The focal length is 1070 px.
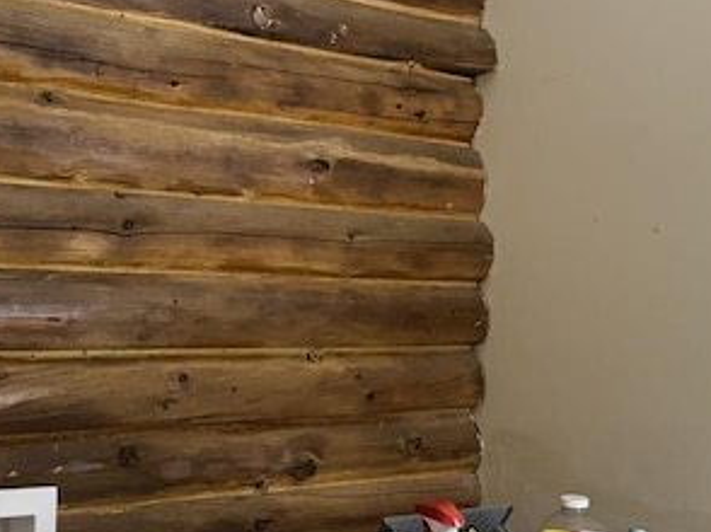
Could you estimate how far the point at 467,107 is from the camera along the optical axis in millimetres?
2168

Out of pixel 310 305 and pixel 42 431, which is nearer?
pixel 42 431

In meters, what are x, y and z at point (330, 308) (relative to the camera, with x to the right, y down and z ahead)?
(-0.05, 0.08, 1.92)

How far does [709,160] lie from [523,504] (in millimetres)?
721

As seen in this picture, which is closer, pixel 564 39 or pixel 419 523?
pixel 419 523

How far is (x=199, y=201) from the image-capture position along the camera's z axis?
1.77 metres

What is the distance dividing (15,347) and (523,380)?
0.97 metres

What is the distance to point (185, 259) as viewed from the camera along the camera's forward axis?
1750 mm

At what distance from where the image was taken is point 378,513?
1.98 meters

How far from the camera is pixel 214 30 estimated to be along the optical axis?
1.80 m

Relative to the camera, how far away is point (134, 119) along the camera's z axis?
1.71 metres

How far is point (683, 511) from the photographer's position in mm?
1755

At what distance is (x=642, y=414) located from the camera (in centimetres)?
184

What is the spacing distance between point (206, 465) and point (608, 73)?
0.98 m

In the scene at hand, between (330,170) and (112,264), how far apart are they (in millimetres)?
455

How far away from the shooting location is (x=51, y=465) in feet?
5.26

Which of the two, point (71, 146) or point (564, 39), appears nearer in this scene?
point (71, 146)

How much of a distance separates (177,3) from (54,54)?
237 millimetres

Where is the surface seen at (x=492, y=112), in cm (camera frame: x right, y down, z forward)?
(27, -30, 218)

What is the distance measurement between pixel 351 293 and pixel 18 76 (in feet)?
2.28

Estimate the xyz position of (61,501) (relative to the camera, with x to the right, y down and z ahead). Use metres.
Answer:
(-0.45, 0.36, 1.61)
